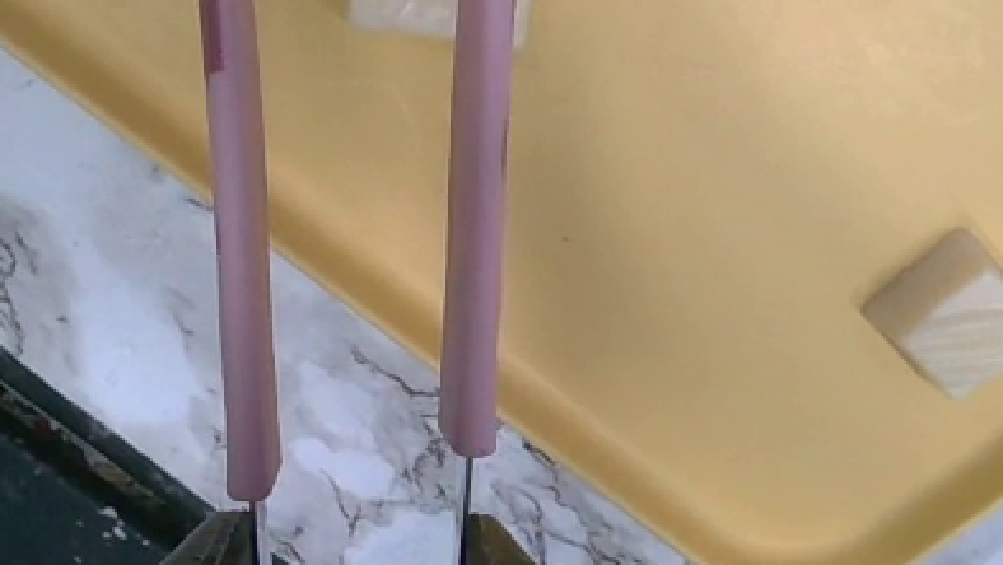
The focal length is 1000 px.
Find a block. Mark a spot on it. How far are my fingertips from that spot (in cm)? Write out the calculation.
Where the fingertips would meet: pixel (358, 537), depth ≈ 14.9 cm
Block: pixel (953, 311), depth ≈ 20.7 cm
Ahead = object depth − fingertip depth = 20.7 − 14.9 = 5.8 cm
Right of the fingertips ≈ 12.2 cm
Down from the fingertips ≈ -3.9 cm
Distance = √(ahead² + right² + down²) = √(5.8² + 12.2² + (-3.9)²) = 14.1 cm
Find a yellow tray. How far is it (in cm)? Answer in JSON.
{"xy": [851, 24], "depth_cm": 19.3}
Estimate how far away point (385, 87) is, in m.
0.203
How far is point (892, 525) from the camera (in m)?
0.249
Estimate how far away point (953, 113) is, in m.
0.200
